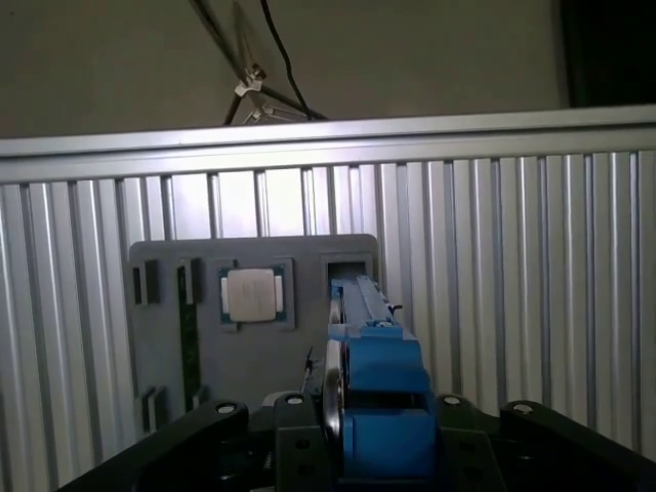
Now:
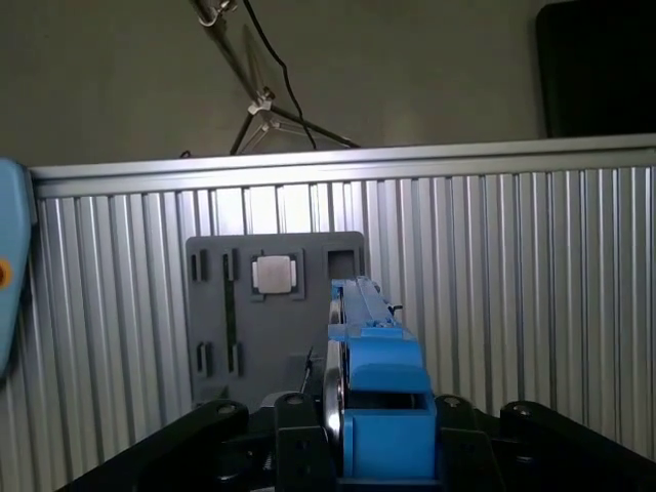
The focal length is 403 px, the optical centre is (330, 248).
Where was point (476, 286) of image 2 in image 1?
[530, 311]
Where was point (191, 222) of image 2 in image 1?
[137, 222]
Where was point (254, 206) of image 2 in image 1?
[225, 200]
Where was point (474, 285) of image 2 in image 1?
[528, 310]
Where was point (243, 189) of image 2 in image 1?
[210, 175]
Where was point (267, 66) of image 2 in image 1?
[259, 45]
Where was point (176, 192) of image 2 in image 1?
[117, 179]
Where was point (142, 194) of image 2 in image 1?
[70, 182]
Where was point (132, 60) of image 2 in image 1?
[108, 38]
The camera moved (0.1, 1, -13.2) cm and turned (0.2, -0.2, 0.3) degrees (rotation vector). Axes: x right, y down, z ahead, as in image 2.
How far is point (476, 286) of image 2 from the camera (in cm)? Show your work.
Same point in image 1: (530, 311)
Lens distortion: small
Without the rotation = (530, 311) rotated by (-0.2, 0.2, -0.3) degrees = (532, 311)
Parallax in x = 532 - 476 = 56 px
Pixels from centre = 532 - 330 = 202 px
Depth = (focal length × move right - pixels from centre × move ahead) / parallax = (403 × 0.1 - 202 × (-13.2)) / 56 = (40.3 - (-2666.4)) / 56 = 2706.7 / 56 = 48.3 cm
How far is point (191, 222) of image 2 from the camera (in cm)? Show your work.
Same point in image 1: (137, 222)
Lens distortion: small
Without the rotation = (137, 222) rotated by (-0.2, 0.2, -0.3) degrees = (139, 224)
Parallax in x = 139 - 191 = -52 px
Pixels from centre = 139 - 330 = -191 px
Depth = (focal length × move right - pixels from centre × move ahead) / parallax = (403 × 0.1 - (-191) × (-13.2)) / (-52) = (40.3 - 2521.2) / (-52) = -2480.9 / (-52) = 47.7 cm
